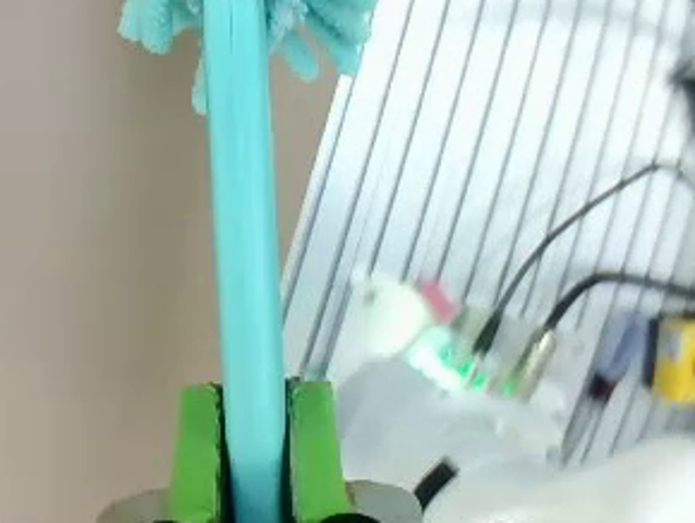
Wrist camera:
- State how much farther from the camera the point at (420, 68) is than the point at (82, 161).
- 0.197 meters.
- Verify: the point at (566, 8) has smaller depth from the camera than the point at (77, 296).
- No.
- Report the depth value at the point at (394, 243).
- 0.719 meters.
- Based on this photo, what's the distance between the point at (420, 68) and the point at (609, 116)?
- 0.188 meters.
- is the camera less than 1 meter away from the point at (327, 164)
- Yes.
